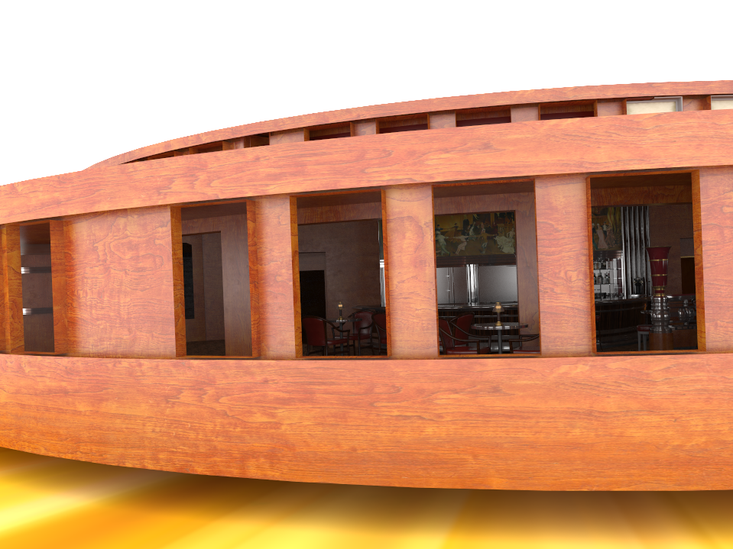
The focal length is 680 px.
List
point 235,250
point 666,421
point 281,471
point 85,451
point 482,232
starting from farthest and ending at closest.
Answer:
point 482,232 > point 235,250 > point 85,451 > point 281,471 > point 666,421

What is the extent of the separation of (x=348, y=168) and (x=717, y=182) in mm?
3008

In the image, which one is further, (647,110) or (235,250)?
(235,250)

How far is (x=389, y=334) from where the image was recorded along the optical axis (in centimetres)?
583

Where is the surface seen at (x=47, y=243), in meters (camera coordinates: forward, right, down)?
(13.26, -6.25, -0.61)

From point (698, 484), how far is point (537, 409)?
135 centimetres

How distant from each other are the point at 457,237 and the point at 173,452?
12.2 metres

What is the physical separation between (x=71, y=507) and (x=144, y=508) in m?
0.78

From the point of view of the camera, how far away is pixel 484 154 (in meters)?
5.51

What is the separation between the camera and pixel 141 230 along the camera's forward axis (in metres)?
6.78

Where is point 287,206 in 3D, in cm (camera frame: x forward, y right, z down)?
(617, -72, -62)

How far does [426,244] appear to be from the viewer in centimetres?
582

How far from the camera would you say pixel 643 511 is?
240 inches

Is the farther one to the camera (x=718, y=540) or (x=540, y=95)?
(x=540, y=95)

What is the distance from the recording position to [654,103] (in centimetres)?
819

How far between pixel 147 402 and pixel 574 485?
3941 mm

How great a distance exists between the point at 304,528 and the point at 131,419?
2025mm

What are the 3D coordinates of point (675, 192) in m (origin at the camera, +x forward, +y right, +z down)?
(7.96, 3.61, -0.96)

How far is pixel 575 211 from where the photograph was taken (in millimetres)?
5602

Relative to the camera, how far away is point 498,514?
20.2ft

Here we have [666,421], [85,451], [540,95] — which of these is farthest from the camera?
[540,95]

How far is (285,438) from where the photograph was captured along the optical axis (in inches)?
234

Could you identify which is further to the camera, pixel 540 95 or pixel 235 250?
pixel 235 250
